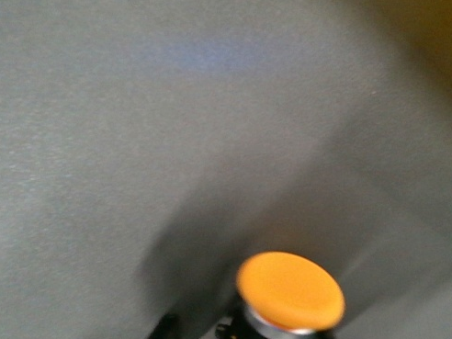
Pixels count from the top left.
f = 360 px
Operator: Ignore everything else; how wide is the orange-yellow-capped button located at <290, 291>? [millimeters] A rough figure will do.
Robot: approximately 39mm
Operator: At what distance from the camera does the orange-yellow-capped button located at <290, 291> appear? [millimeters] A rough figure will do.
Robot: approximately 124mm
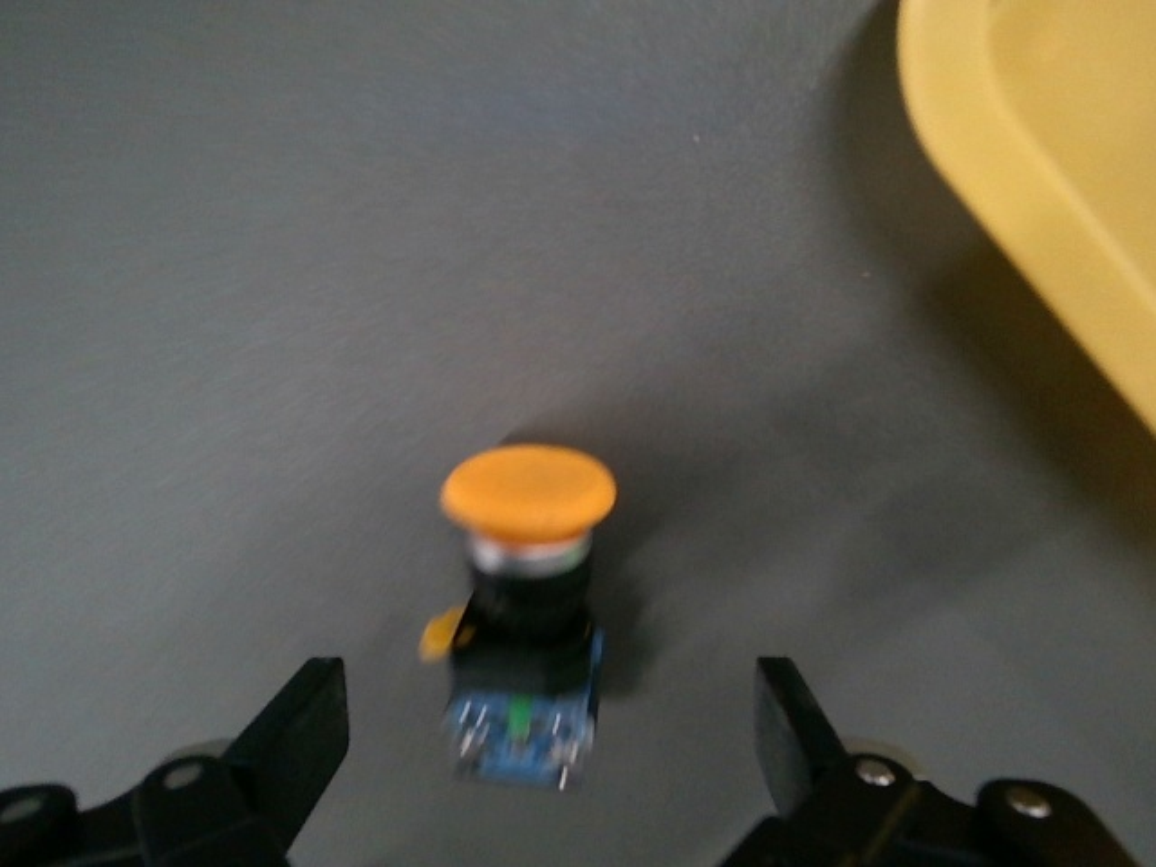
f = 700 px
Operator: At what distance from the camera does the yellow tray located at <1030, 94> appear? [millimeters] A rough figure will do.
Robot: approximately 145mm
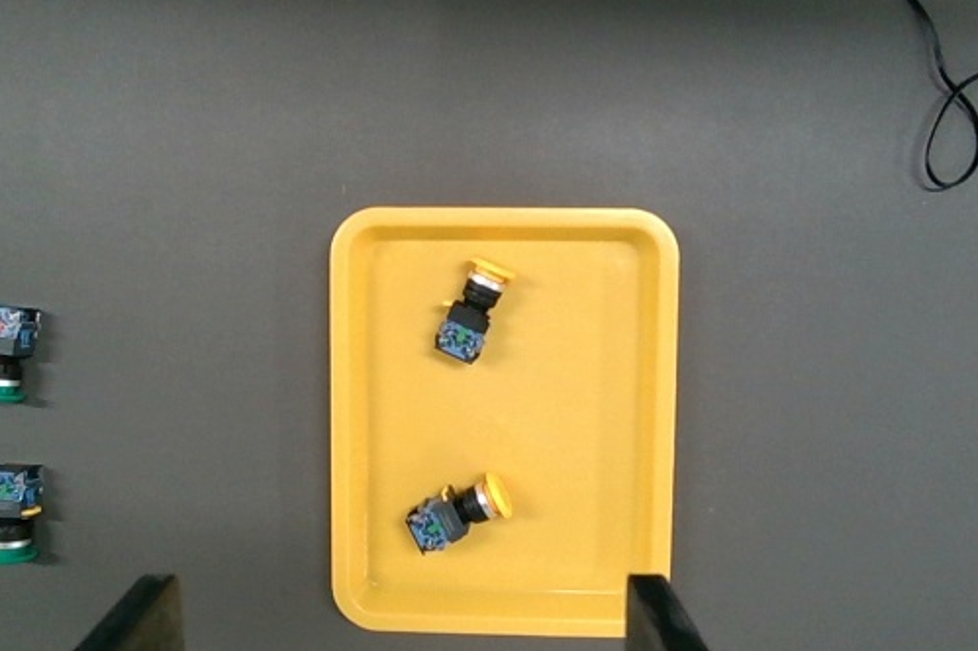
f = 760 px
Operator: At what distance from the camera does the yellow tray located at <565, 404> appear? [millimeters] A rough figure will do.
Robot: approximately 606mm
